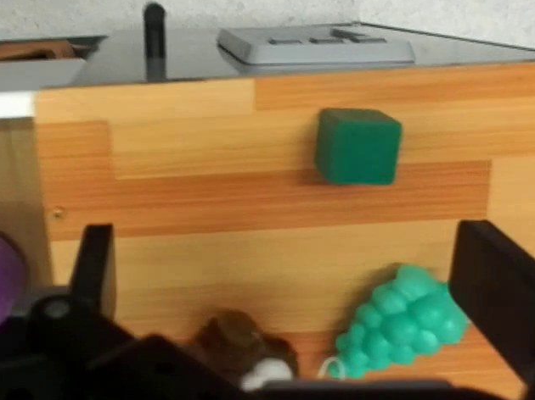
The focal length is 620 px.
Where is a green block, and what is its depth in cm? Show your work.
Location: (358, 146)
Endpoints: (315, 147), (400, 147)
Apparent span = 400 - 315 = 85 px
Actual span ≈ 3.9 cm
Distance from the camera = focal length × actual span / apparent span = 620 × 3.9 / 85 = 28.4 cm
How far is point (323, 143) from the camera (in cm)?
29.6
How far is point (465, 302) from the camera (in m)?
0.16
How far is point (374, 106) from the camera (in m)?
0.30
